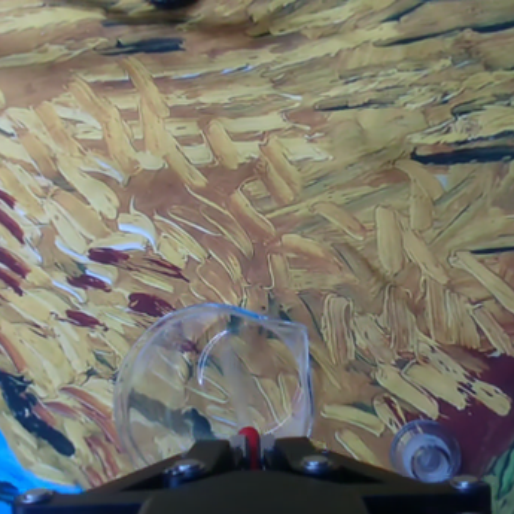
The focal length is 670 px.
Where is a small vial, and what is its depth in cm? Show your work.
Position in the image: (426, 452)
Edges: (391, 451), (459, 451)
Size in the image = 459 - 391 = 68 px
True size ≈ 3.8 cm
Distance = focal length · true size / size in the image = 670 · 3.8 / 68 = 37.4 cm
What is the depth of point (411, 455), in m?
0.38
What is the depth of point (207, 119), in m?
0.40
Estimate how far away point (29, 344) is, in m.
0.41
